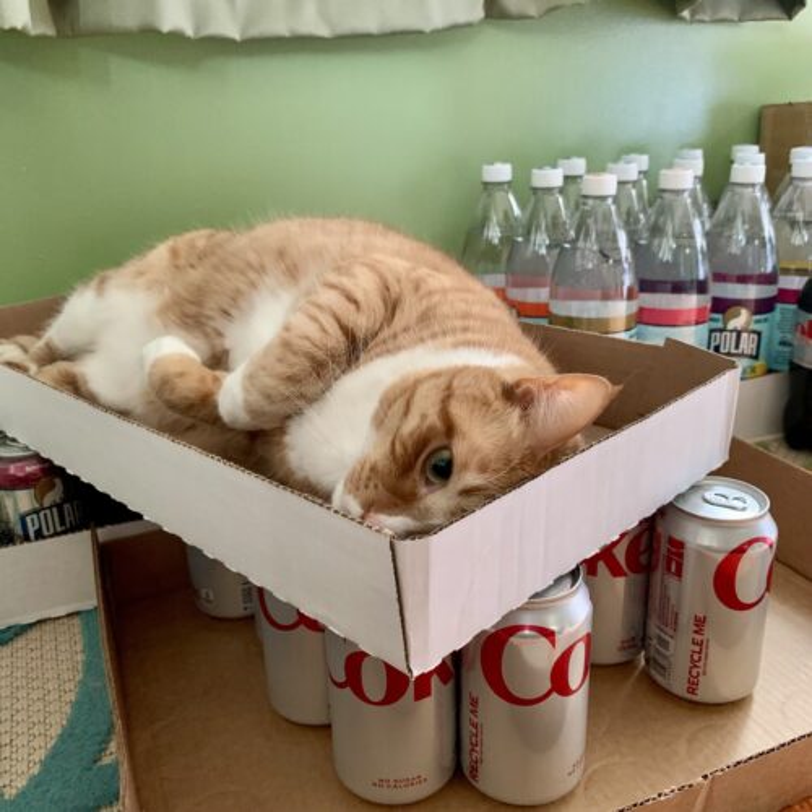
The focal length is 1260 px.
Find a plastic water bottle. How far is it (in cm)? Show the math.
Position in the image: (742, 272)
Edges: (742, 164), (742, 377)
Size in the image = 377 - 164 = 213 px
Physical size ≈ 19.6 cm
Distance from the camera = focal length * physical size / size in the image = 1260 * 19.6 / 213 = 115.9 cm
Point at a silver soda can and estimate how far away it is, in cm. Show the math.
Position in the image: (528, 697)
Edges: (507, 803), (559, 577)
Size in the image = sqrt((559 - 507)^2 + (803 - 577)^2) = 232 px
Physical size ≈ 12.3 cm
Distance from the camera = focal length * physical size / size in the image = 1260 * 12.3 / 232 = 66.8 cm
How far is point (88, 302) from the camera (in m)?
0.991
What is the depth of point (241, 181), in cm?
111.7
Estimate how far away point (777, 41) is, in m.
1.367
